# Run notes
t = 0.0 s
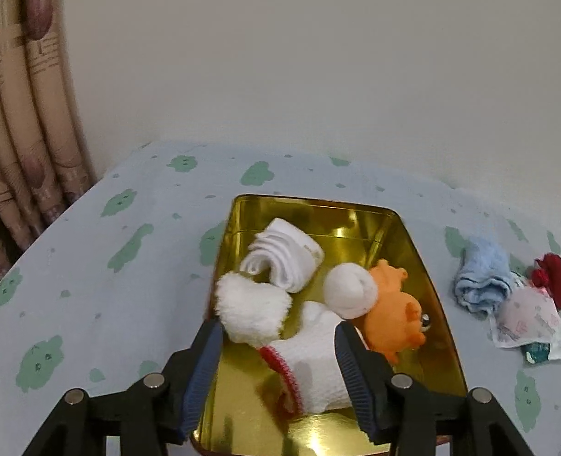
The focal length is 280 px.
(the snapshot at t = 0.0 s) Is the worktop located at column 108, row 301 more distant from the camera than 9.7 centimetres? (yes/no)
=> Yes.
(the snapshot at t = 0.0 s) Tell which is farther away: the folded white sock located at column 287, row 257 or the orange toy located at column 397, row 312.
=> folded white sock
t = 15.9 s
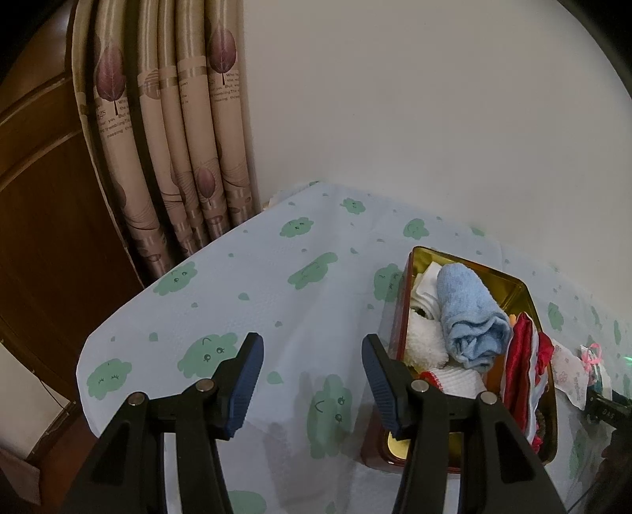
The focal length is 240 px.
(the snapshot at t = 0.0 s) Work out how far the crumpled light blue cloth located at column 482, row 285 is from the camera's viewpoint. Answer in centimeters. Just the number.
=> 24.1
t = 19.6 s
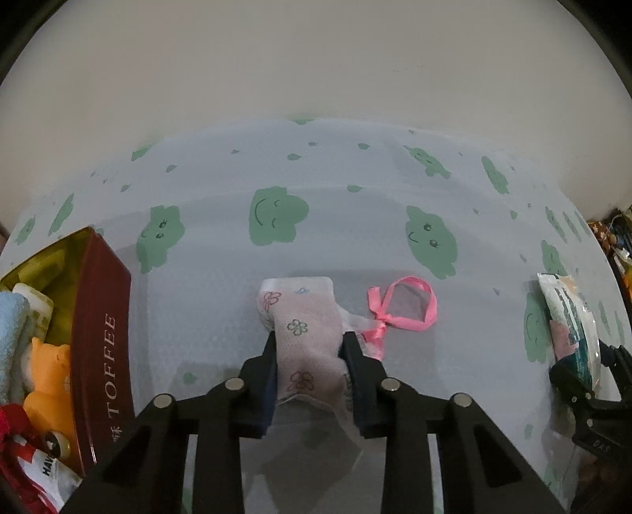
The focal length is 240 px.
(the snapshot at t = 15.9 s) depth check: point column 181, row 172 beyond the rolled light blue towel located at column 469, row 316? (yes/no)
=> Yes.
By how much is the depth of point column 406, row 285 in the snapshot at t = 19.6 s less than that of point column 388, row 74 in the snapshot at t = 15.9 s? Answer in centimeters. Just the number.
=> 18.2
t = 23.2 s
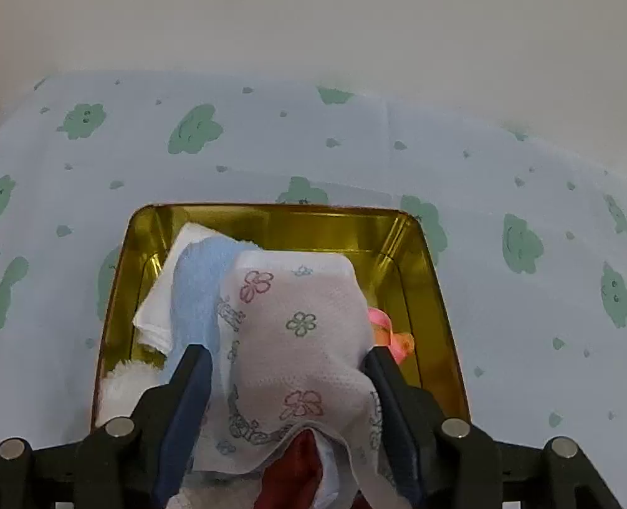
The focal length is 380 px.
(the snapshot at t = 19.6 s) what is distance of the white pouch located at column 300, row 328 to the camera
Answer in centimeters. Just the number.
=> 10.5
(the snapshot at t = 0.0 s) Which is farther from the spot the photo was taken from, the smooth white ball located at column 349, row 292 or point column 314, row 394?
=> smooth white ball located at column 349, row 292
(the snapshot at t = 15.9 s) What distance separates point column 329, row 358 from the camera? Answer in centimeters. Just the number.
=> 21.7
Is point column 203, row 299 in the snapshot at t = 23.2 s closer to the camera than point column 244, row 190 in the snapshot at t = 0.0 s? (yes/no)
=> Yes.
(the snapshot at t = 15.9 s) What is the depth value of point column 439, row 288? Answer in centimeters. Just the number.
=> 22.2
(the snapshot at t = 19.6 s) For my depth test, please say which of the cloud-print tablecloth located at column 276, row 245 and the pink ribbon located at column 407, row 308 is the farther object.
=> cloud-print tablecloth
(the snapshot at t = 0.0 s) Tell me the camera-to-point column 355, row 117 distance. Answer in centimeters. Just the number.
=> 43.5
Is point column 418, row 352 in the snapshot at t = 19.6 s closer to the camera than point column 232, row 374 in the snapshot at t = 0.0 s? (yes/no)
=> Yes.
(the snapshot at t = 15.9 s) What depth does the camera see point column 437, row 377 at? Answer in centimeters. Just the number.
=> 15.4
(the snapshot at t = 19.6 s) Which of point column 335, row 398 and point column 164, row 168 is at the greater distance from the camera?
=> point column 164, row 168
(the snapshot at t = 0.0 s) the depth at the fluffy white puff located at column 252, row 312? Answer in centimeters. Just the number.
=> 18.6
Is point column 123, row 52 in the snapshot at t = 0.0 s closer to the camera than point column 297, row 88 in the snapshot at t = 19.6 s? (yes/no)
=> No.
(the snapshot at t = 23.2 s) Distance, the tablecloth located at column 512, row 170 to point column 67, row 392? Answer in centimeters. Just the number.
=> 42.9
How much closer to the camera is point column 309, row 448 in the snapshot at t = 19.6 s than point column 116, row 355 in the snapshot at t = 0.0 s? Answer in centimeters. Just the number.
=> 8.8
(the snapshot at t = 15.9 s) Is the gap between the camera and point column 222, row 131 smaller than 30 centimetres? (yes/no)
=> No.
